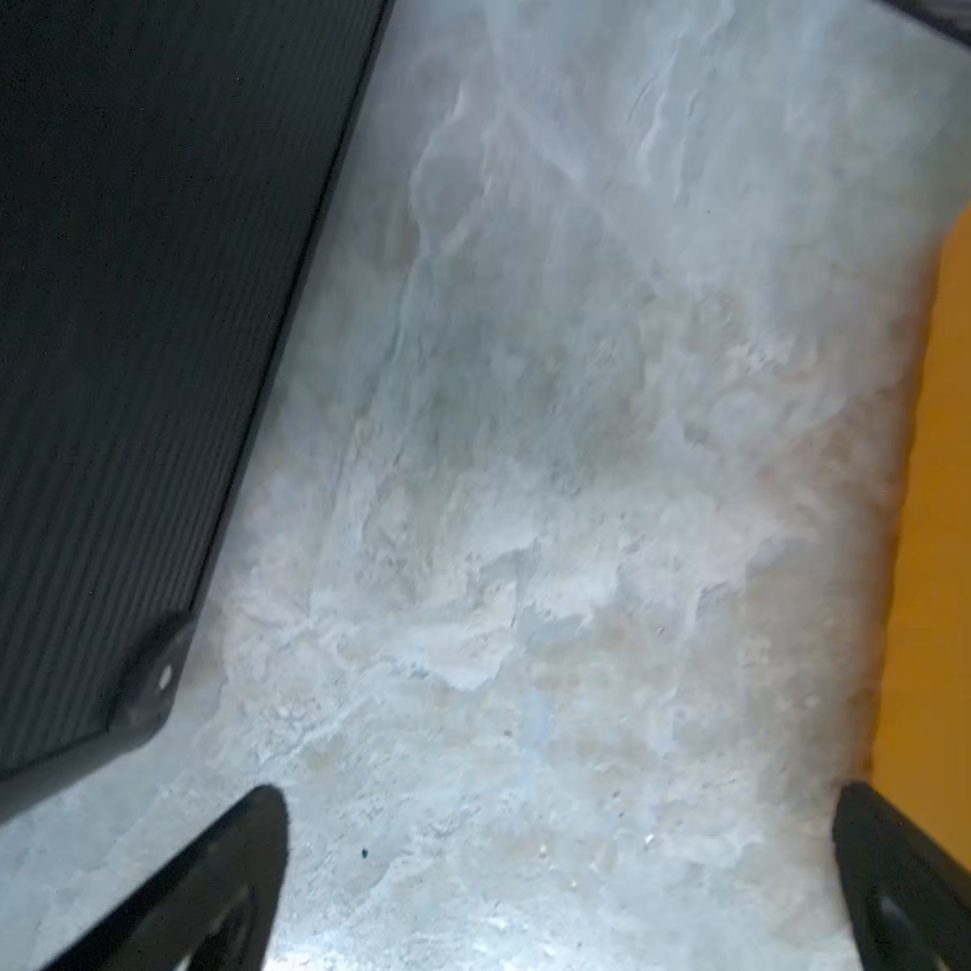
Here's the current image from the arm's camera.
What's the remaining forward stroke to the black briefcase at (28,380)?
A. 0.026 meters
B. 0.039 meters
A. 0.026 meters
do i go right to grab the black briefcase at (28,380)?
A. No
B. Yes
A. No
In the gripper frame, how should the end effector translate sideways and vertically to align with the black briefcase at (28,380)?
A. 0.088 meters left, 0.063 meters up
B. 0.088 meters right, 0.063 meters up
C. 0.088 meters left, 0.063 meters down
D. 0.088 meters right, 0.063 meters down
A. 0.088 meters left, 0.063 meters up
